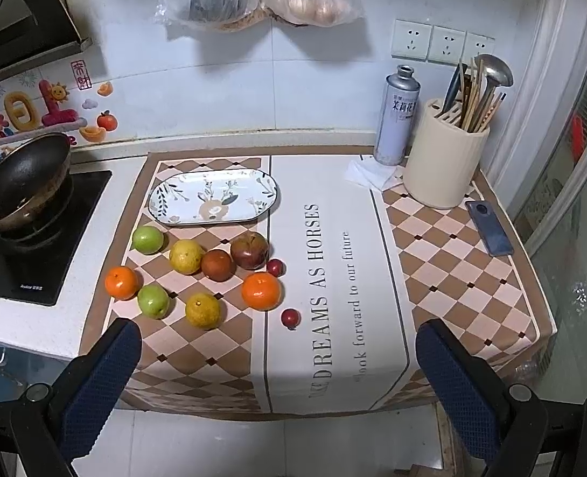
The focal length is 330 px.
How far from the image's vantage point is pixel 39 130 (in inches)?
27.95

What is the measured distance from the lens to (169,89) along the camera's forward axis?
2.240 feet

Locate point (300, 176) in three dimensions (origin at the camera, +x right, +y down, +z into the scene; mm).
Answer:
(16, -142, 751)

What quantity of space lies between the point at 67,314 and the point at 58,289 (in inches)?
2.55

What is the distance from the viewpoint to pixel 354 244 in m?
0.63

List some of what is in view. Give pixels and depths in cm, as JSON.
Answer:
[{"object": "oval plate", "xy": [264, 198], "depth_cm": 68.9}, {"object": "fruits", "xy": [205, 271], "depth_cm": 54.7}, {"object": "checkered mat", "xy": [194, 360], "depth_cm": 48.2}]

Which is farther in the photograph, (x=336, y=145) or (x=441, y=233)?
(x=336, y=145)

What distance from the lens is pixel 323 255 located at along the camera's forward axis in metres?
0.61

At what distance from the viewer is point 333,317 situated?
53.5 centimetres

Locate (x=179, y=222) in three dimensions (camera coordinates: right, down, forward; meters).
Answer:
(-0.229, -0.031, 0.638)

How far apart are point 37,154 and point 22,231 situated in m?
0.24

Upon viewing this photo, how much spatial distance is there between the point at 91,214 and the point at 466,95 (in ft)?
2.78

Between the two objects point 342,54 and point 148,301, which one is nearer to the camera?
point 148,301

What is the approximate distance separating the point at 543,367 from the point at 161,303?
1121 millimetres

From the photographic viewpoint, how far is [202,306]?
0.49 metres

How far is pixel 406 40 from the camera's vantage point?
0.60 meters

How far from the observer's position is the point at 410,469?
2.876 feet

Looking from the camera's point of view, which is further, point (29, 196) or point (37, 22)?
point (29, 196)
